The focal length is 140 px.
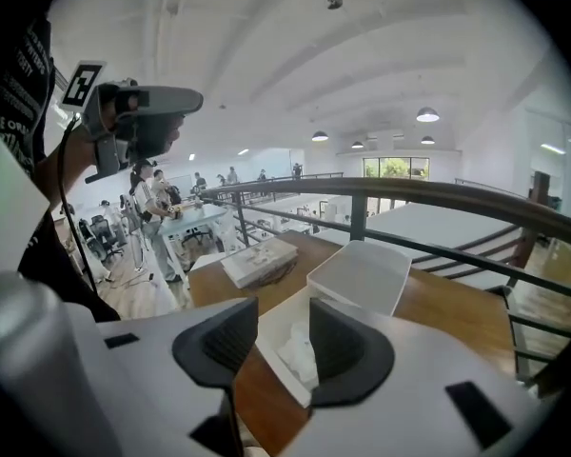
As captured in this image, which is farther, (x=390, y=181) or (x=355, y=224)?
(x=355, y=224)

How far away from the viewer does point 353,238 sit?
65.4 cm

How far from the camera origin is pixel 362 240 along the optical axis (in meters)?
0.623

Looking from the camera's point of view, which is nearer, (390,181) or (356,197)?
(390,181)

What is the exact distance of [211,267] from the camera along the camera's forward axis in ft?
1.892

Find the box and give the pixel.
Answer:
[280,330]

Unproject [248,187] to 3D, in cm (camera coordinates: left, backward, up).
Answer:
(33.9, -127.7, 38.4)

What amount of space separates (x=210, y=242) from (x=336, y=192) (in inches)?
115.45

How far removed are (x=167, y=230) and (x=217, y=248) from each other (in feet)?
4.744

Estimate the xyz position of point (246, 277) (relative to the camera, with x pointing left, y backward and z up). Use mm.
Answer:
(134, -465, -167)

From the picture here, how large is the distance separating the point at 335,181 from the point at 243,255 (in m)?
0.524

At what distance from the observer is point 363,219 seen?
602mm

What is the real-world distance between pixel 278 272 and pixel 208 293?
0.851ft

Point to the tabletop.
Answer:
(443, 309)

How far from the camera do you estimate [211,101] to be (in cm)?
314.5

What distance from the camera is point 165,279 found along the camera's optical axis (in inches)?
61.77

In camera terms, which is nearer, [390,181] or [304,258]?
[390,181]

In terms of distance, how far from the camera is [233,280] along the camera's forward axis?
19.04 inches

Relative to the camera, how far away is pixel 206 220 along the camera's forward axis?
143.2 centimetres
